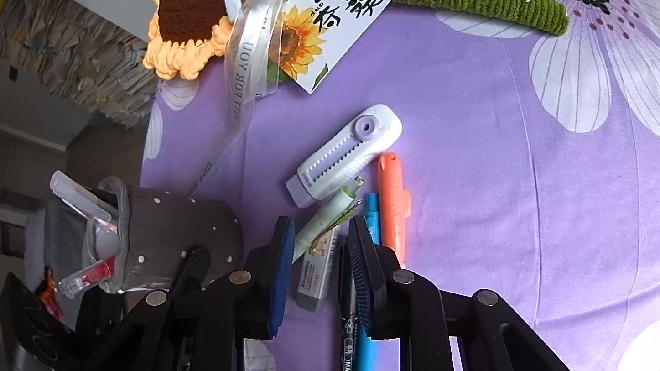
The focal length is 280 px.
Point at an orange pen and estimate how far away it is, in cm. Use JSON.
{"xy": [394, 200], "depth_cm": 14.3}
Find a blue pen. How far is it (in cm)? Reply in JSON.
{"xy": [366, 350], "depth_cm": 13.0}
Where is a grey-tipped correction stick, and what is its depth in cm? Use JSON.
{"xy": [314, 279], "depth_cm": 15.4}
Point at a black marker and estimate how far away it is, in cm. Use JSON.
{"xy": [346, 341], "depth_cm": 13.5}
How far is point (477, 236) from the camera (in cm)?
12.8
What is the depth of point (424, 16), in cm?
17.4
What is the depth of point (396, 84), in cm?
17.2
